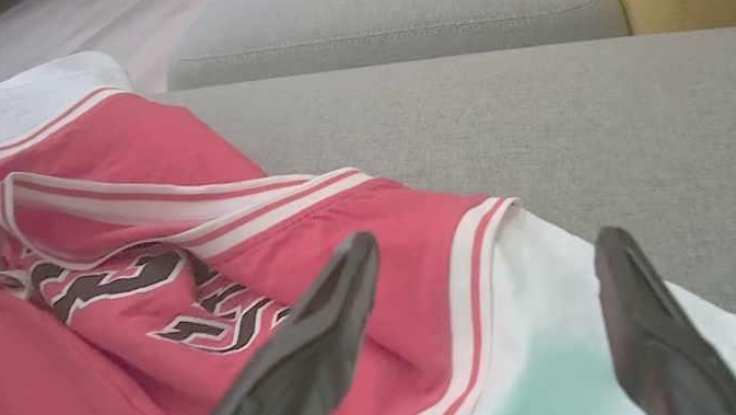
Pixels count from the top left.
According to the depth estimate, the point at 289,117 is 39.4 cm from the camera.
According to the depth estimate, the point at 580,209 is 24.3 cm from the camera.
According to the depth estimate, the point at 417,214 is 23.5 cm from the camera.
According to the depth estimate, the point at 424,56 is 60.4 cm from the camera.
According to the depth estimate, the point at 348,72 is 45.4 cm from the camera.
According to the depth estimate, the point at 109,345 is 22.9 cm from the camera.
